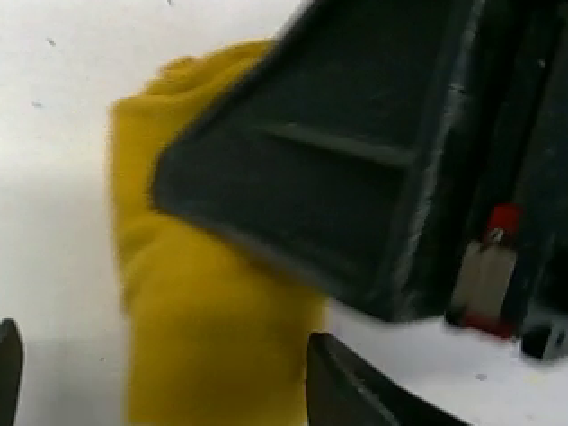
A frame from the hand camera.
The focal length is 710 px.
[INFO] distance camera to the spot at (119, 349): 17.7 cm
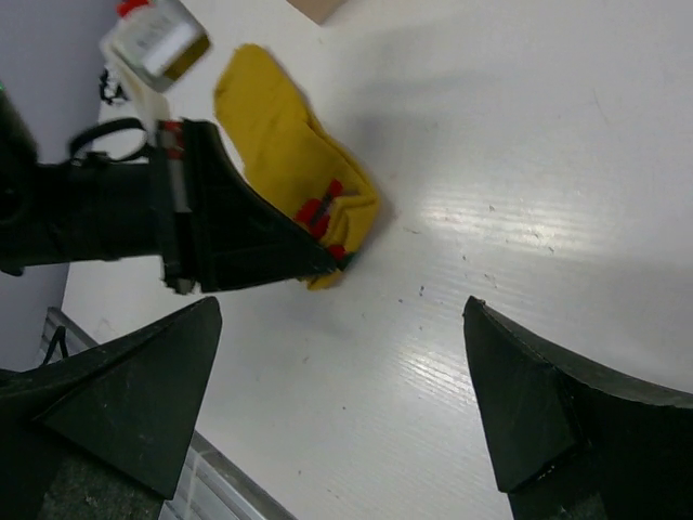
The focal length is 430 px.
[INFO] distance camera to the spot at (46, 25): 63.4 cm
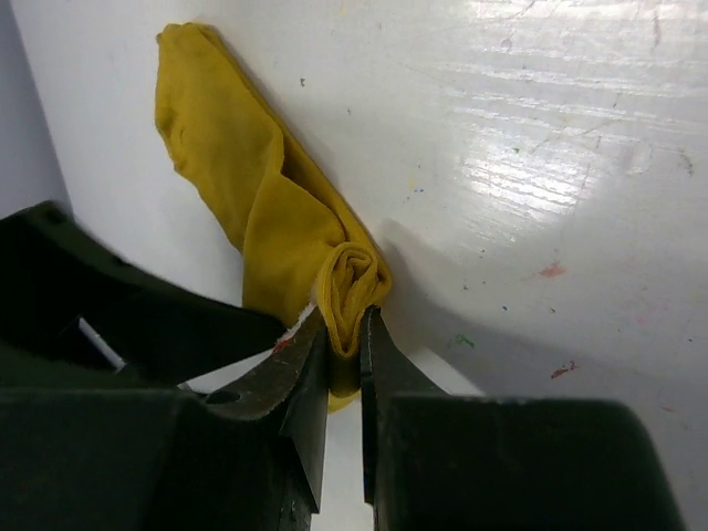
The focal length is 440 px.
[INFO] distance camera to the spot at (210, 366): 20.4 cm
